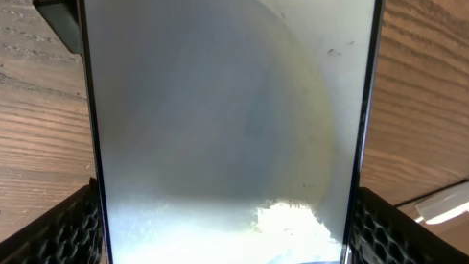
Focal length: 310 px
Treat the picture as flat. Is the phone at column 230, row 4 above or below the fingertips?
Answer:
above
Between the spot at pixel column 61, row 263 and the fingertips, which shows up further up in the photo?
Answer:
the fingertips
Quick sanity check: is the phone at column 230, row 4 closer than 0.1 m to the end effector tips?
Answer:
yes
